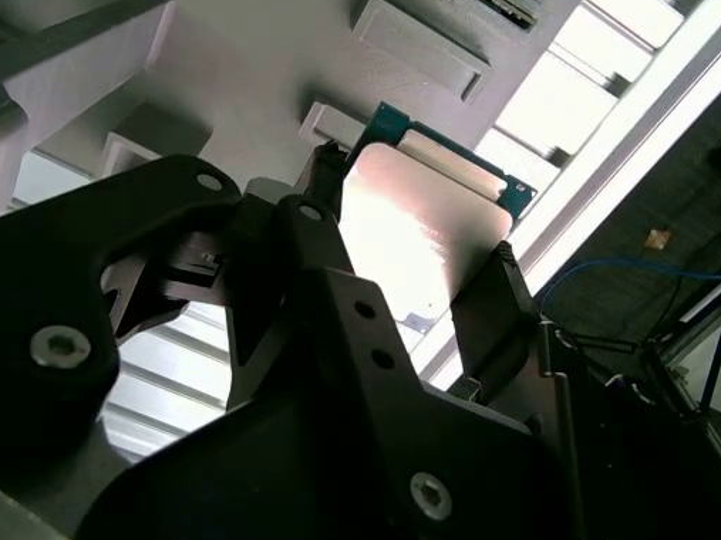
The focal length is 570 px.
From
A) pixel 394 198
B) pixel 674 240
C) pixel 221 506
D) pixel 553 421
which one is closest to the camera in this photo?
pixel 221 506

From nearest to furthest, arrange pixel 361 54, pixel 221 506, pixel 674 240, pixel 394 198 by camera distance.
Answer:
pixel 221 506
pixel 394 198
pixel 361 54
pixel 674 240

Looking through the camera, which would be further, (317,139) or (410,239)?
(317,139)

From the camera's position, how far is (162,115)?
9.73 inches

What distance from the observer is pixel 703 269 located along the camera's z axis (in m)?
1.265

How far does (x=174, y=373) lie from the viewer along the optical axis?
349mm

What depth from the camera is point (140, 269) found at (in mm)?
97

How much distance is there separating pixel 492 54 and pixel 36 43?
168 mm

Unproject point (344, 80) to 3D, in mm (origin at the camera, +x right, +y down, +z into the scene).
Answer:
(-7, -81, 240)

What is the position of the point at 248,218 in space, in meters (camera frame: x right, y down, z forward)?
(-0.023, -0.011, 0.115)

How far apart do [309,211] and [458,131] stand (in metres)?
0.153

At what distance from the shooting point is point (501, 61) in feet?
0.768

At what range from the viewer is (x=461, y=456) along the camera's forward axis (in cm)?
7.4

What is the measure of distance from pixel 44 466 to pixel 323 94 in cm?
20.7

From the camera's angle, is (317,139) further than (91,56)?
Yes

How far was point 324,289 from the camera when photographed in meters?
0.091

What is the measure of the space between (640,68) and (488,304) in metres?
0.167

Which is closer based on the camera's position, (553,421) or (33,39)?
(553,421)

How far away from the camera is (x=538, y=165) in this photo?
10.53 inches

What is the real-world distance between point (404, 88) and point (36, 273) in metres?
0.195

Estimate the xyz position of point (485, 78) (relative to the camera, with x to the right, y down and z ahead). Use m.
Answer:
(0.051, -0.078, 0.228)

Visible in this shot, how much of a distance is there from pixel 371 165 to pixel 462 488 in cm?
8.7

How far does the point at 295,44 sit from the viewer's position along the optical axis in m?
0.232
